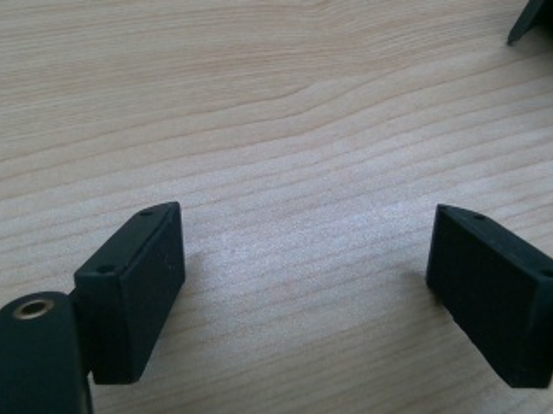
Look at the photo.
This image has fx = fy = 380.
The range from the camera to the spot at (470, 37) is 16.1 cm.
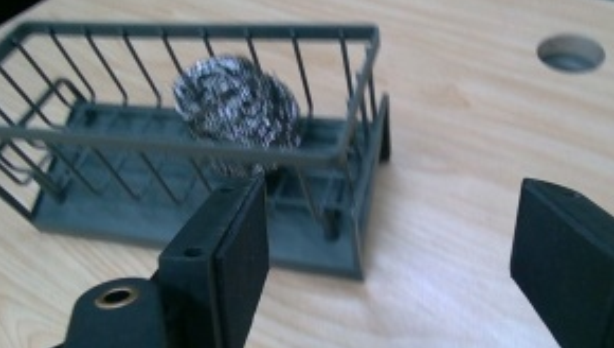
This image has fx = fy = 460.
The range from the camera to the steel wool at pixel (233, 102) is 23.6 cm.
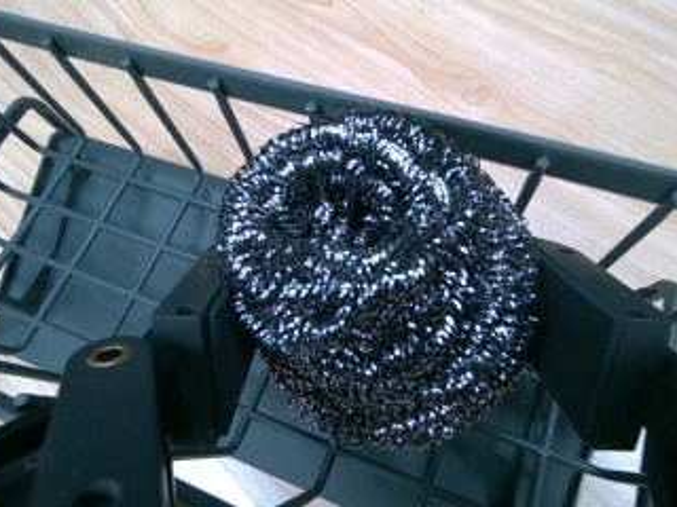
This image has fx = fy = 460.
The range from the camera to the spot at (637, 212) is 19.4 cm.
